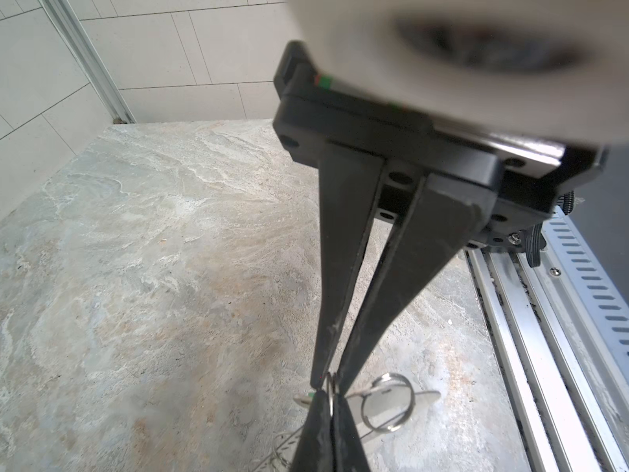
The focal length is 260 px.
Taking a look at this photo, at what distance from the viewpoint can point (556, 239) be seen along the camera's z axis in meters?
0.31

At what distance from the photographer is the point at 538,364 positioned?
229 mm

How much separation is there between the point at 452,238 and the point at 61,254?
1.663 ft

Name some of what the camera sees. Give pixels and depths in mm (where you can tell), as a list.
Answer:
- marbled stone worktop [122,245]: 386 mm
- large silver split ring [387,402]

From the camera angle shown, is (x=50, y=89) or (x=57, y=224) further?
(x=50, y=89)

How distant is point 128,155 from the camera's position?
0.55 m

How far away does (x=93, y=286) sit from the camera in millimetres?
342

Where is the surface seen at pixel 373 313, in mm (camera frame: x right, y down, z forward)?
(19, 24, 84)

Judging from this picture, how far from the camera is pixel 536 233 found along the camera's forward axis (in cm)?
30.2

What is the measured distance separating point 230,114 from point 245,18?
0.627ft

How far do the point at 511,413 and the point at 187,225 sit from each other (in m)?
0.43

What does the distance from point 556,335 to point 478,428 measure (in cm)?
12.1

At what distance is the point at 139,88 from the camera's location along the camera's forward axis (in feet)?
2.17

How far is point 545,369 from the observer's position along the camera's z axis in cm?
22.6

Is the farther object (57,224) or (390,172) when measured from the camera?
(57,224)

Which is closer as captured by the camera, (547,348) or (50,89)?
(547,348)

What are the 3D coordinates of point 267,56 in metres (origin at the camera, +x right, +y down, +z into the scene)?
(-0.100, -0.354, 0.585)

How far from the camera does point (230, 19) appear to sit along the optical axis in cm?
55.1
